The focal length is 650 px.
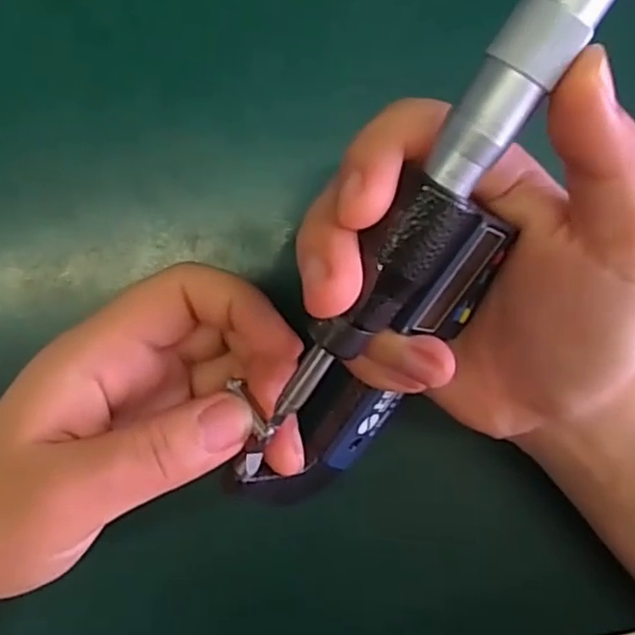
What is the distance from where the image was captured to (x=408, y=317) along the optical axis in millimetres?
176

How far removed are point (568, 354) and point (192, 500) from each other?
14.8 cm

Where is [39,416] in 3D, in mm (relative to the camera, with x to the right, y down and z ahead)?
(-74, 24, 175)

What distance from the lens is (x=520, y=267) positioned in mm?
182

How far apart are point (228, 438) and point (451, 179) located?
9.2cm

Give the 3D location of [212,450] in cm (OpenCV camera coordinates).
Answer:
(-2.9, 3.4, 18.2)

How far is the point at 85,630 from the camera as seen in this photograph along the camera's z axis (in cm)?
24.3

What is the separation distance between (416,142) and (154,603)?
0.624 feet

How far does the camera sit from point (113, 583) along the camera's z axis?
0.806ft

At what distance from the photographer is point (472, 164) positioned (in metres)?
0.153

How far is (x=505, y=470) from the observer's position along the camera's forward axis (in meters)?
0.266

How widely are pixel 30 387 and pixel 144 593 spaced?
0.107 meters

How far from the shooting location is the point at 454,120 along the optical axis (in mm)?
151

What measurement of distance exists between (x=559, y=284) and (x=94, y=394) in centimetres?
12.8

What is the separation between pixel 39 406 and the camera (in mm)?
176

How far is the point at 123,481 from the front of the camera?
0.557 feet

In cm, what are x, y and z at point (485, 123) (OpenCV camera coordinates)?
(3.9, -4.6, 14.8)

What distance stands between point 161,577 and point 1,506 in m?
0.099
